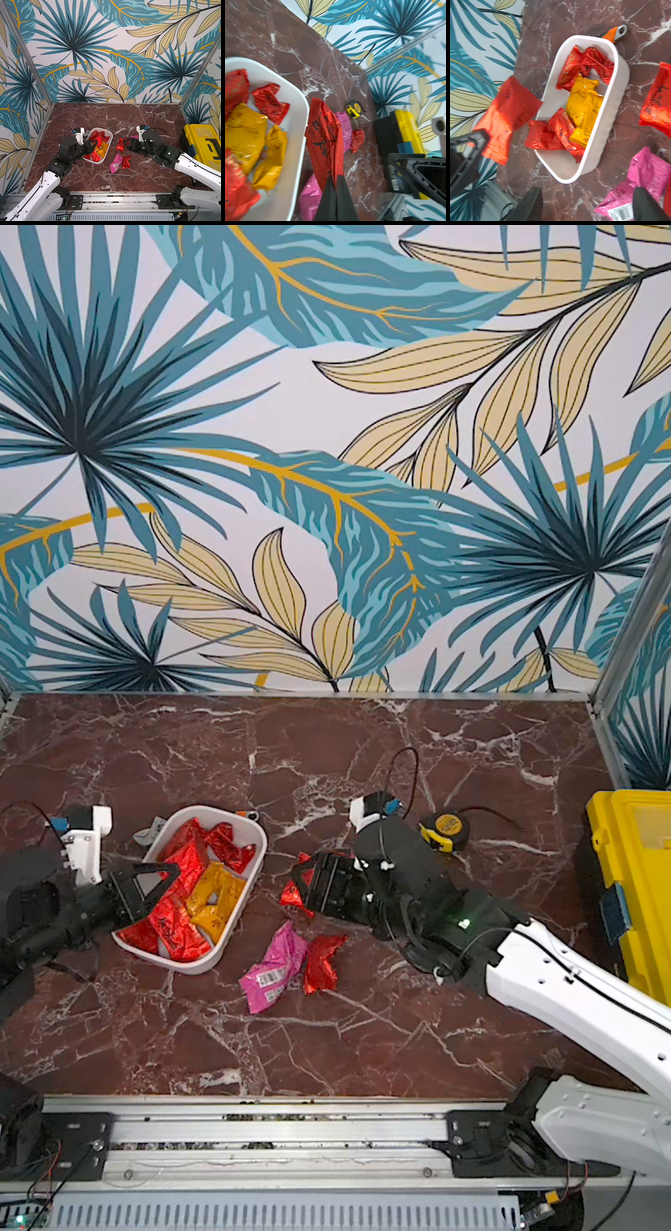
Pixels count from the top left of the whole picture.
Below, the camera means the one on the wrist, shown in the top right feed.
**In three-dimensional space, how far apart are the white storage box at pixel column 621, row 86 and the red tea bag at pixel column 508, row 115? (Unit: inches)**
Just about 7.1 inches.

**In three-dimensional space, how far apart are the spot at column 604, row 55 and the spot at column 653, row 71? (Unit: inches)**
Just about 3.7 inches.

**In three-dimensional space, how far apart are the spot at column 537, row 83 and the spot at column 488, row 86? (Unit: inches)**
Just about 10.4 inches.

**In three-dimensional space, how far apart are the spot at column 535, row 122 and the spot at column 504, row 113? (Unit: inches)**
Just about 6.5 inches.

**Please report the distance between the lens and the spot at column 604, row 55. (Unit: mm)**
312 millimeters.

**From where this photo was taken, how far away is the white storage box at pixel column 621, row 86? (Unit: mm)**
The camera is 274 millimeters from the white storage box at pixel column 621, row 86.

